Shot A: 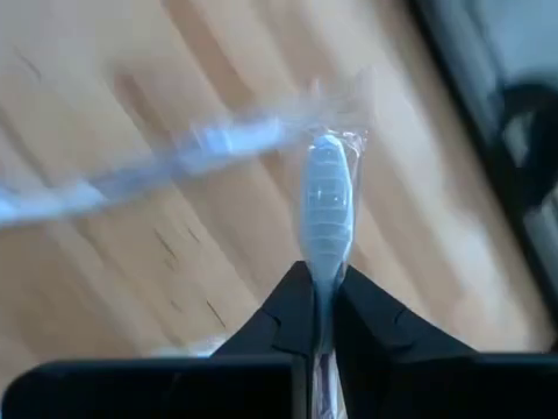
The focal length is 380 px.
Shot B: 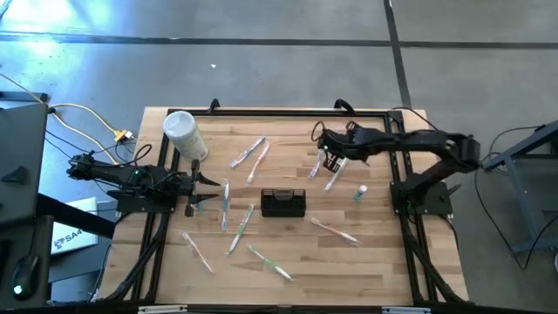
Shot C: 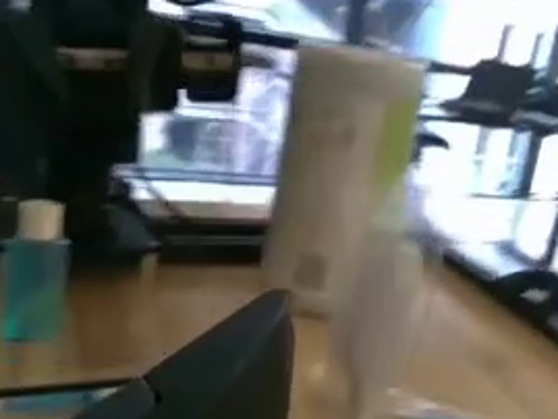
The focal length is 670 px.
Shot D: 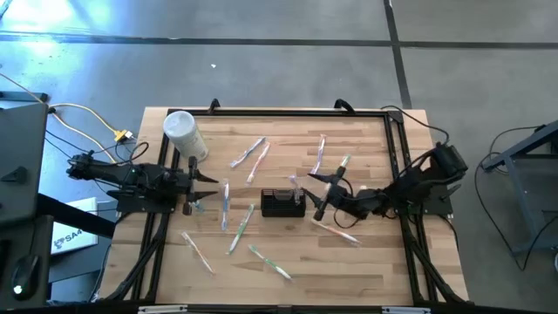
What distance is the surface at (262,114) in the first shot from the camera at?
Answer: 0.208 m, roughly.
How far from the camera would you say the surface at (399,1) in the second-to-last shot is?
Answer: I'd estimate 3.615 m.
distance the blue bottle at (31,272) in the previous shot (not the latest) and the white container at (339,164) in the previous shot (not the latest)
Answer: Roughly 0.224 m.
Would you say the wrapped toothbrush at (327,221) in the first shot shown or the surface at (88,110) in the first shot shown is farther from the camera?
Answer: That's the surface at (88,110) in the first shot shown.
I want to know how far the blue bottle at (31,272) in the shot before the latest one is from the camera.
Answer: The blue bottle at (31,272) in the shot before the latest one sits about 0.452 m away.
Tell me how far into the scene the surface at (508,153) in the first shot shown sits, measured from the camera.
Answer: I'd say 0.266 m.
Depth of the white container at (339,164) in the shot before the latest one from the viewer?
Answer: 0.518 m from the camera.
